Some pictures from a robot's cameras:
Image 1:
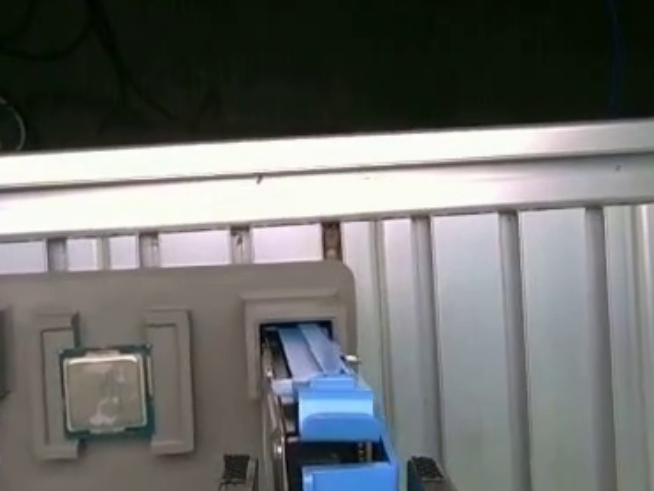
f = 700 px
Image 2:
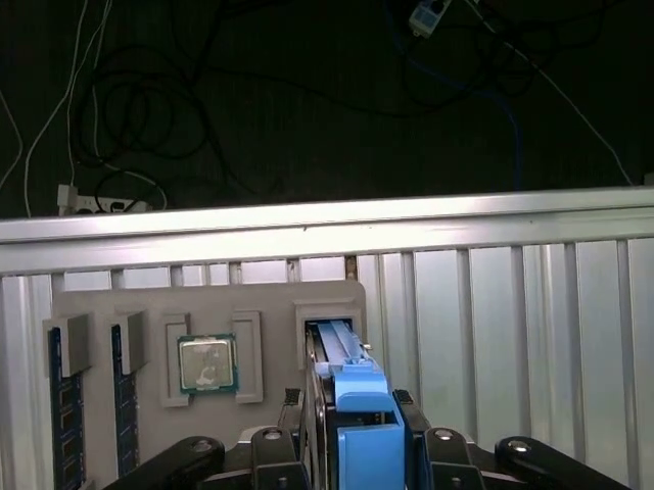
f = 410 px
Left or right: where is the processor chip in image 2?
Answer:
left
